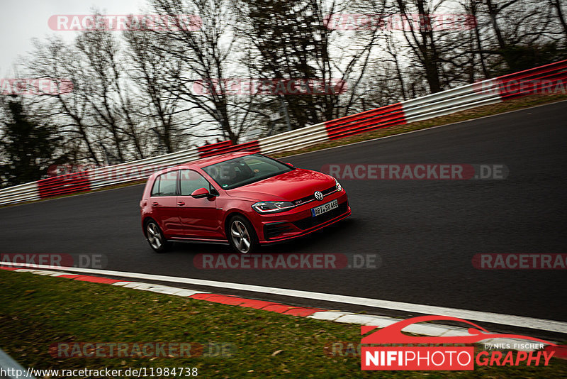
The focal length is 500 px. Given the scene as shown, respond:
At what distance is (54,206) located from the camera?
71.2ft

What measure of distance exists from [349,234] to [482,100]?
1145 centimetres

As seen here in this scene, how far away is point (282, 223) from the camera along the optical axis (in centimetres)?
717

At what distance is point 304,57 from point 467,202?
19435 millimetres

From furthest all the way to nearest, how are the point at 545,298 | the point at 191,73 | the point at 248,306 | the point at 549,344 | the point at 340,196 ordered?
the point at 191,73 → the point at 340,196 → the point at 248,306 → the point at 545,298 → the point at 549,344

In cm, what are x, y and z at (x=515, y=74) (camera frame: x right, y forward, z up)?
(759, 1634, 376)

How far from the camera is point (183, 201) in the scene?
8.66 m

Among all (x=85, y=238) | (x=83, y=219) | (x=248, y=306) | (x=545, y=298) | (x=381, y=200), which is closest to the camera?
(x=545, y=298)

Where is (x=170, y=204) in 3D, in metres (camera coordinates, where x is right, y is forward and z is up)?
(-2.04, 9.02, -0.27)

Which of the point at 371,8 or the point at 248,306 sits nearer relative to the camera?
the point at 248,306

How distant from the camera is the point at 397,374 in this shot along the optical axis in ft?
10.8

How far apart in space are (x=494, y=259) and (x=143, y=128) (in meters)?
34.0

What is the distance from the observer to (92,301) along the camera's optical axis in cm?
640

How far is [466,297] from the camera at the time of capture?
185 inches

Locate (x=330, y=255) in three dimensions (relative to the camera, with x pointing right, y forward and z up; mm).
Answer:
(654, 6938, -919)

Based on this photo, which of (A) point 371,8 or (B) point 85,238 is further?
(A) point 371,8

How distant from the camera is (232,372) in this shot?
12.0 ft

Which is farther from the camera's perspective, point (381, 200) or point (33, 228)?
point (33, 228)

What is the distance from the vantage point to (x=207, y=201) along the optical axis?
809 centimetres

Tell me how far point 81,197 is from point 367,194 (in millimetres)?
16533

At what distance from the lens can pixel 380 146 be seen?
14859 mm

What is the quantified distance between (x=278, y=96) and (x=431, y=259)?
21.2 m

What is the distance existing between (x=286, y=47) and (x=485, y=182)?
60.7ft
